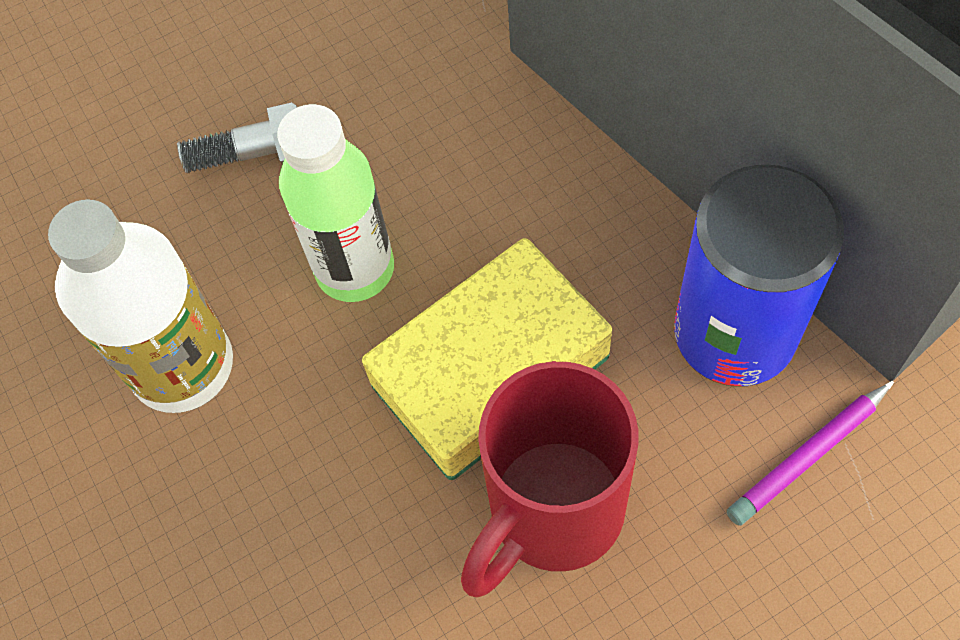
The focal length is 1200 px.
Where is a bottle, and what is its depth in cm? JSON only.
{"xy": [138, 307], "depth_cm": 55.3}
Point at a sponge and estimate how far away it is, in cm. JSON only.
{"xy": [482, 350], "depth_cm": 61.6}
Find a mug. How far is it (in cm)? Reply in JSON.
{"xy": [552, 461], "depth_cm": 62.4}
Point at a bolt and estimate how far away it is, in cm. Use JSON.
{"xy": [235, 143], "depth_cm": 69.5}
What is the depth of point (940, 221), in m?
0.510
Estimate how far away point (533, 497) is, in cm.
61.7
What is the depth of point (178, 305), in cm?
57.3
